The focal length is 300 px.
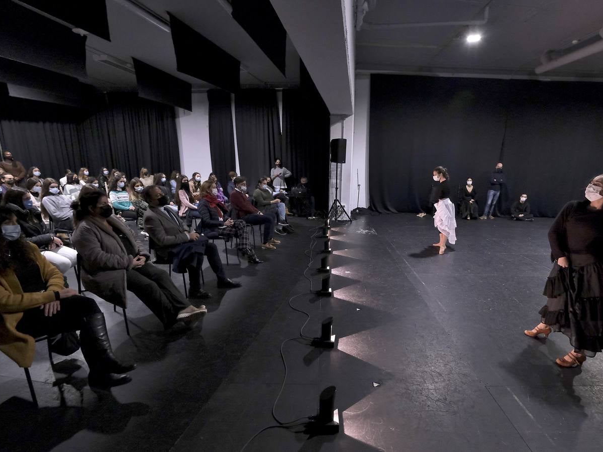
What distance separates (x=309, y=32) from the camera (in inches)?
88.2

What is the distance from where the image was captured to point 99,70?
683cm

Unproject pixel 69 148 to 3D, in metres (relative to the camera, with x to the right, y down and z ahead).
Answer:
(-6.72, -2.26, 9.38)

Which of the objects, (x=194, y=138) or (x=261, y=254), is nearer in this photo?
(x=261, y=254)

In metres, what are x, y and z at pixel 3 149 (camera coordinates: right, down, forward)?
(-7.07, -1.82, 7.82)

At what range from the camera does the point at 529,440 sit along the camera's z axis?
4.49ft

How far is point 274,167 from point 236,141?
4.13ft

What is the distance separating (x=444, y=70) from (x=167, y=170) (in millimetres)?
7810

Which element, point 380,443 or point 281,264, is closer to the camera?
point 380,443

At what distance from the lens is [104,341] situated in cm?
185

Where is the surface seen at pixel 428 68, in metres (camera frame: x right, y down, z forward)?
(2.94, -3.62, 6.63)

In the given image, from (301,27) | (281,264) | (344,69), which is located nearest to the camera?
(301,27)

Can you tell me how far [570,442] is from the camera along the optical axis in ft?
4.41

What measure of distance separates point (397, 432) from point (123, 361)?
1778mm

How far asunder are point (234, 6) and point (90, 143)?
32.0ft

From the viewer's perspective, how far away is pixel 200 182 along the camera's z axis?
22.8 feet

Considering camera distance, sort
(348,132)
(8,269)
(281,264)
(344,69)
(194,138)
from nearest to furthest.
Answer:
(8,269) → (344,69) → (281,264) → (348,132) → (194,138)

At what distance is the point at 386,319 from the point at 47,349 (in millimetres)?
2501

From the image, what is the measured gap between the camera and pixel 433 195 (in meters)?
6.82

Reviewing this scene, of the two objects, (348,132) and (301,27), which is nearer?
(301,27)

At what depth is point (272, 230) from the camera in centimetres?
471

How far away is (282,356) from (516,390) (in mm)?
1470

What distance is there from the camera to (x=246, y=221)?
14.9 ft
